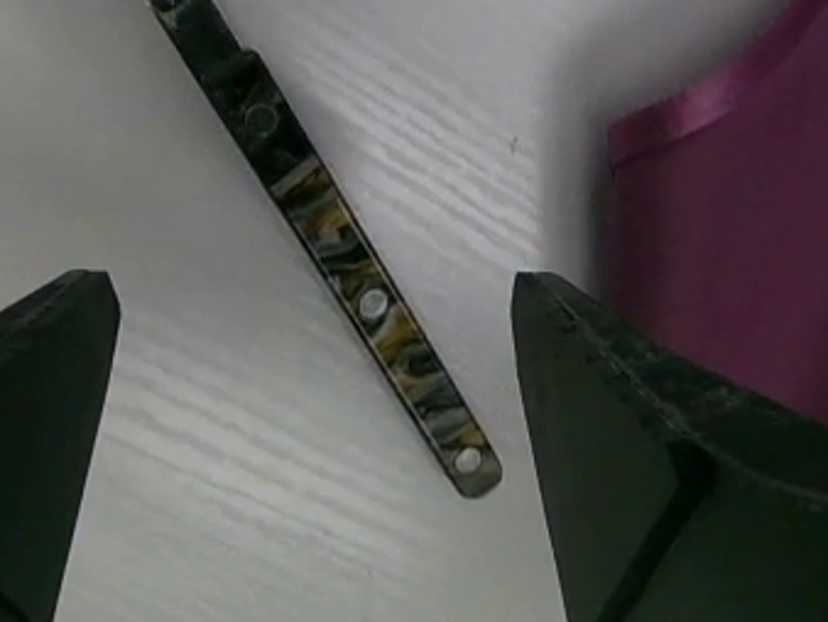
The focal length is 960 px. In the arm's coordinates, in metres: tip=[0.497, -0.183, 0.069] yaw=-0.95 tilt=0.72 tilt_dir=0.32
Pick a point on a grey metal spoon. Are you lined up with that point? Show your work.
Grey metal spoon: pixel (265, 116)
Going straight down, the gripper lands at: (255, 222)
Gap right in the image ≈ 0.001 m
Gap up in the image ≈ 0.022 m
Image right, in the arm's axes = (cos(yaw), sin(yaw)) = (cos(-0.95), sin(-0.95)) = (0.582, -0.813)
Image up, in the arm's axes = (-sin(yaw), cos(yaw)) = (0.813, 0.582)
Move = gap right · image right + gap up · image up = 0.001 · (0.582, -0.813) + 0.022 · (0.813, 0.582) = (0.018, 0.012) m
Target = tip + move = (0.497, -0.183) + (0.018, 0.012) = (0.515, -0.171) m
Distance to move = √(0.018² + 0.012²) = 0.022 m
Lined up (within 0.02 m)? 0.022 ≥ 0.02, so no
